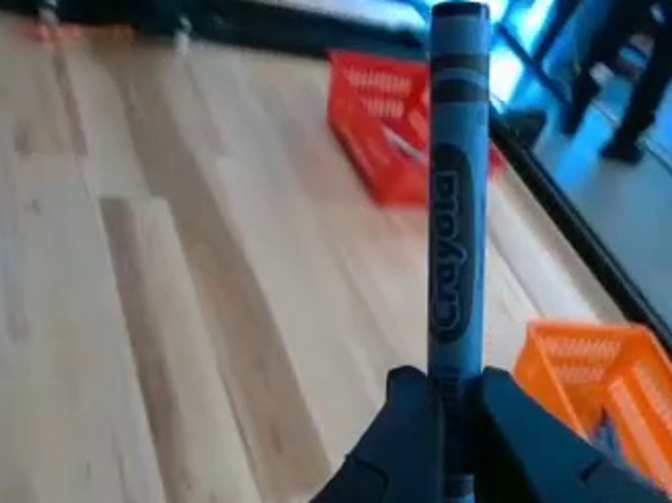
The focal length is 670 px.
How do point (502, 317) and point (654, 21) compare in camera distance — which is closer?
point (502, 317)

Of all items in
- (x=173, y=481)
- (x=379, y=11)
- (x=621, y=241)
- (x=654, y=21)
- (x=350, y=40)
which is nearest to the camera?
(x=173, y=481)

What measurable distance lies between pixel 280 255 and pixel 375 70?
0.239 metres

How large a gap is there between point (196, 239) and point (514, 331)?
9.51 inches

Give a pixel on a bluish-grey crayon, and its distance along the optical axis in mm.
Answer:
(453, 208), 96 mm

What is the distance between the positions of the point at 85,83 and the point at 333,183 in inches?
8.04

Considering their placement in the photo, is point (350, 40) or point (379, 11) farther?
point (379, 11)

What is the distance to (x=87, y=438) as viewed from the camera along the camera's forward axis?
330 millimetres

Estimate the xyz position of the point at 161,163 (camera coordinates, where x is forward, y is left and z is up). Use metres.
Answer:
(0.501, 0.124, 0.063)

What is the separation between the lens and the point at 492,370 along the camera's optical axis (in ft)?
0.336

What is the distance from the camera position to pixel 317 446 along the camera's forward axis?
0.367 metres

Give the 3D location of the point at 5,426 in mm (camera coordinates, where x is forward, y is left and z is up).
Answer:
(322, 154, -82)

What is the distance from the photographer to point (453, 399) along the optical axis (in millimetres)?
95

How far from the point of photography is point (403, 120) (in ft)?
2.167

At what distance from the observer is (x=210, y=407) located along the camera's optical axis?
0.364 meters

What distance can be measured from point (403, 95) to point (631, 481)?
0.612m

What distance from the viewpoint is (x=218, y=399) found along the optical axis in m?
0.370

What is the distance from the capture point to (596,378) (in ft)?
1.518
